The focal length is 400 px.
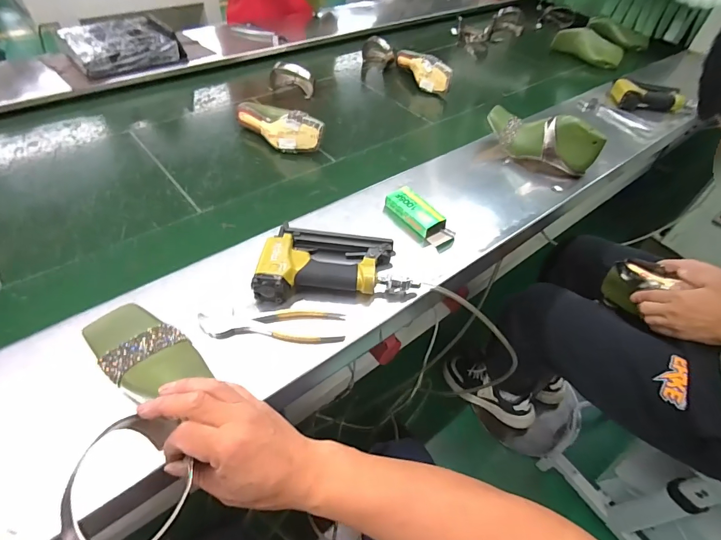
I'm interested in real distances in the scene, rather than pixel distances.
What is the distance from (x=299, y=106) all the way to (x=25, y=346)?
32.22 inches

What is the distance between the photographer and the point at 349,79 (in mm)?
1305

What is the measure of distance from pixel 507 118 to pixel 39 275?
0.913 meters

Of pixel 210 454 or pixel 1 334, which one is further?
pixel 1 334

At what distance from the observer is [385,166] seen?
86.6cm

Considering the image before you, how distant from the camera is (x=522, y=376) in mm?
1127

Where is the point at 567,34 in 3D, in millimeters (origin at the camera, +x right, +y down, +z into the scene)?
(767, -872, 1474)

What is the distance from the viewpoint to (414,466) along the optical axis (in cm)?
36.4

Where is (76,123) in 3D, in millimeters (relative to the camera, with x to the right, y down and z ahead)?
(-647, -335, 909)

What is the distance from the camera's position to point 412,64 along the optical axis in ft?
3.821

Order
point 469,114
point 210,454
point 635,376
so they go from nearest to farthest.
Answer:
point 210,454, point 635,376, point 469,114

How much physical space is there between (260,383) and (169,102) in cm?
87.0

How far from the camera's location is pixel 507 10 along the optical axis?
1.556 meters

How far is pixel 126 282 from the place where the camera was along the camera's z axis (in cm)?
64.9

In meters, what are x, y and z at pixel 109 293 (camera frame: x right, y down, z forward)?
(-0.398, 0.037, 0.633)

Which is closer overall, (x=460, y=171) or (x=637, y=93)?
(x=460, y=171)

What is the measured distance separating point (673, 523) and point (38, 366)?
3.955 ft

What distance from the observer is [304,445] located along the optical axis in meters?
0.367

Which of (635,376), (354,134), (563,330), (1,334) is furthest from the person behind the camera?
(354,134)

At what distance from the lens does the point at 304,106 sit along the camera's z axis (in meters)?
1.058

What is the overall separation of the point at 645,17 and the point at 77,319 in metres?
2.133

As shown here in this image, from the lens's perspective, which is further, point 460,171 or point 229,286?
point 460,171

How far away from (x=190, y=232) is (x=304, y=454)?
489 millimetres
